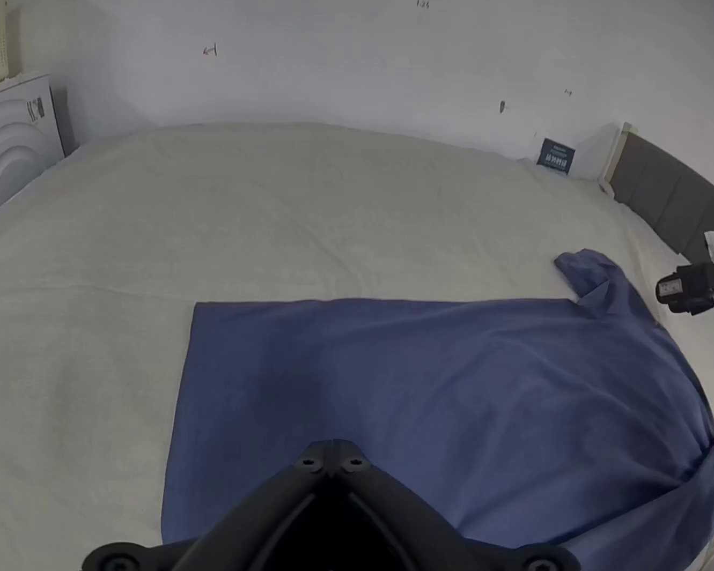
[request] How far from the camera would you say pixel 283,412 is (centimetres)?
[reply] That's 19.3 centimetres.
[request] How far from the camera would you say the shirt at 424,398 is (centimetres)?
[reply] That's 21.7 centimetres.
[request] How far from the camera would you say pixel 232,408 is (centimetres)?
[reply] That's 18.8 centimetres.
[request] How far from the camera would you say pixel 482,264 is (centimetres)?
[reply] That's 36.5 centimetres.
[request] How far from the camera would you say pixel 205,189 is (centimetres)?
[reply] That's 41.6 centimetres.
